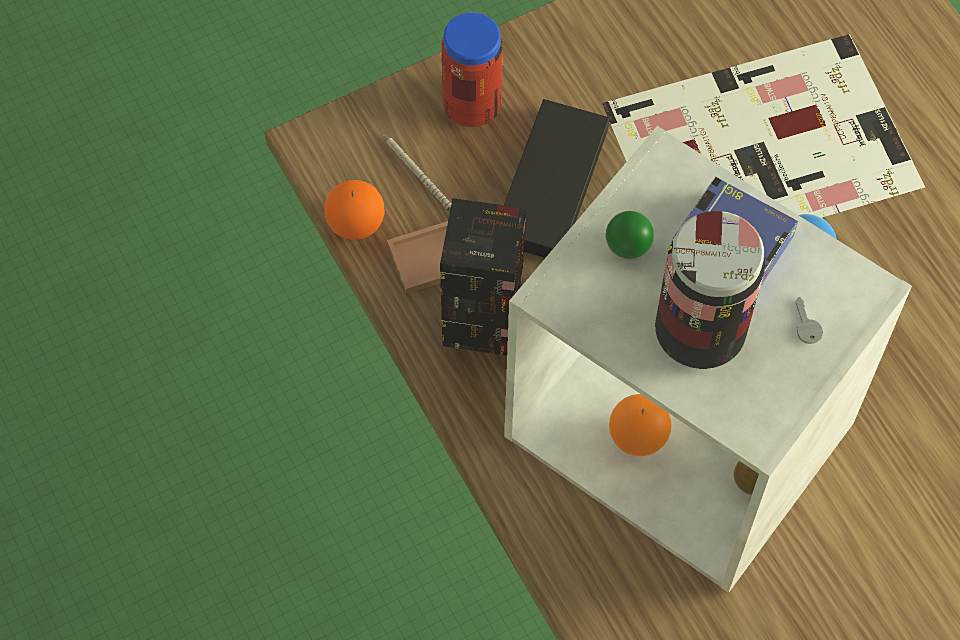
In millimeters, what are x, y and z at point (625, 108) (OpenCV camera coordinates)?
(161, -234, 2223)

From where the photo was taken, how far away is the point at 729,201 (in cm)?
178.7

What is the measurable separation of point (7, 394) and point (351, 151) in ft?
3.626

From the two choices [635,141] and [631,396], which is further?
[635,141]

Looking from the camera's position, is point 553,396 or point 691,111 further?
point 691,111

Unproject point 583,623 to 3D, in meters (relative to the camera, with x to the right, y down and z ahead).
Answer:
(0.101, 0.296, 1.959)

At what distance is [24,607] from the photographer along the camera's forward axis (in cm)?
293.4

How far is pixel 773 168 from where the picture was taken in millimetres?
2189

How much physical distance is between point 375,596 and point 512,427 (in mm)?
995

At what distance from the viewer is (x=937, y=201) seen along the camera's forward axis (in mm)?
2172

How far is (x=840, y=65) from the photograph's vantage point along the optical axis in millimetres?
2249

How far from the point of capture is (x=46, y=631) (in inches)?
114.89

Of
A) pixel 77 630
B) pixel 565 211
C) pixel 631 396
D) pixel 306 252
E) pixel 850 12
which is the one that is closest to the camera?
pixel 631 396

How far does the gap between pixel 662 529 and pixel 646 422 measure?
0.355ft

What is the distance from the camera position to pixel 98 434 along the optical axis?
3057mm

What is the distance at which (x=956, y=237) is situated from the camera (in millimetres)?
2152

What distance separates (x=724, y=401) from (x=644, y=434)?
0.846 feet
